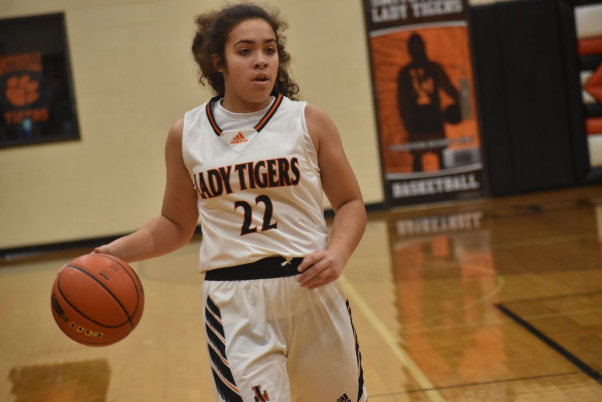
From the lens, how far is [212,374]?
405 centimetres

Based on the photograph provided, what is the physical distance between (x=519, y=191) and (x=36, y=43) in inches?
256

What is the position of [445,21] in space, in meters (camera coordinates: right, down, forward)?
(1.85, -2.29, 18.49)

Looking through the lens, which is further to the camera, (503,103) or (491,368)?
(503,103)

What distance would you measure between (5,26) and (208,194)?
46.8 feet

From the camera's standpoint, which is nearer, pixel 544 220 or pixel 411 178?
pixel 544 220

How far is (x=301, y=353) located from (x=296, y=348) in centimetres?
2

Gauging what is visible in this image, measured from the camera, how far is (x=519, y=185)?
1892cm

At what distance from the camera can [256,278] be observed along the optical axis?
12.9 ft

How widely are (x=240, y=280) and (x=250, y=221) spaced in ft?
0.53

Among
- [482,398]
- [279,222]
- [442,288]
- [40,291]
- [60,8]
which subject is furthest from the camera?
[60,8]

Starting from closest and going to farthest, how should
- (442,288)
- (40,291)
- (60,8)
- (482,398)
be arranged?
(482,398), (442,288), (40,291), (60,8)

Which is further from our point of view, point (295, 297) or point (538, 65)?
point (538, 65)

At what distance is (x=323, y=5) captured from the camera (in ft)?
59.5

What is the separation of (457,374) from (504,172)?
11.9 metres

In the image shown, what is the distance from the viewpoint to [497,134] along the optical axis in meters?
18.8

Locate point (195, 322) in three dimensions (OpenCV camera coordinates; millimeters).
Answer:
(-735, 849, 10076)

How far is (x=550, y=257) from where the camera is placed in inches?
462

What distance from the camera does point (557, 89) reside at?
18.8 metres

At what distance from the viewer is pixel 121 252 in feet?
14.2

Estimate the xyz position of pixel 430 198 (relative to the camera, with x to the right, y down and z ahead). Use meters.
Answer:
(1.69, -0.03, 18.78)

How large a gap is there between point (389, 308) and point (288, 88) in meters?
5.41

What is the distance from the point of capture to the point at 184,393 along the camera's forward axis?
7348 mm
